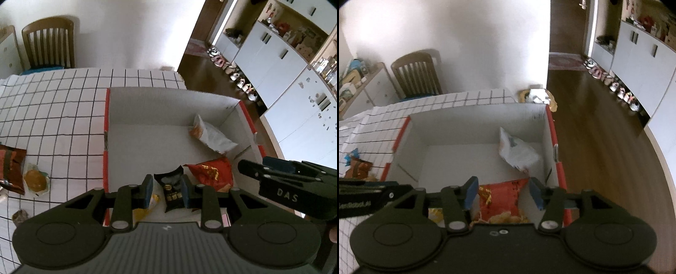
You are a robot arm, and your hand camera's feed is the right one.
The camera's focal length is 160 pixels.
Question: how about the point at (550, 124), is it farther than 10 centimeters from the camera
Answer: yes

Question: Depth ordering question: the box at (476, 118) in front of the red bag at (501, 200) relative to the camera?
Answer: no

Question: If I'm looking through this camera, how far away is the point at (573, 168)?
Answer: About 110.0 centimeters.

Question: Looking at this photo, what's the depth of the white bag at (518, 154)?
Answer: It's roughly 28.1 centimeters from the lens.

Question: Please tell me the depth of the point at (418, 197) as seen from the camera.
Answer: Around 7.5 centimeters.

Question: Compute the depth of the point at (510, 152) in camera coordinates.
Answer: It's about 28.4 centimeters away.

